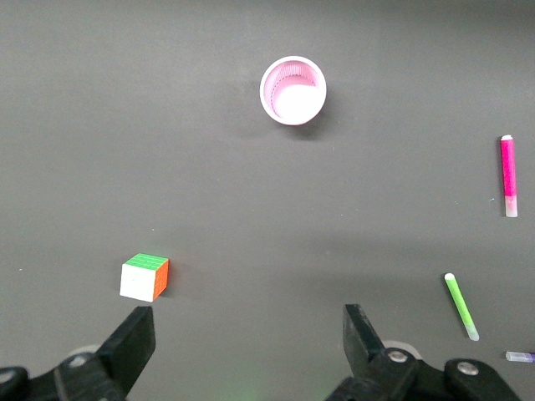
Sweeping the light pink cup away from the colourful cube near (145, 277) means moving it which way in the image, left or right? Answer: Right
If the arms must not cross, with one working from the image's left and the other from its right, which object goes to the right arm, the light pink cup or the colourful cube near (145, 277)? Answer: The light pink cup
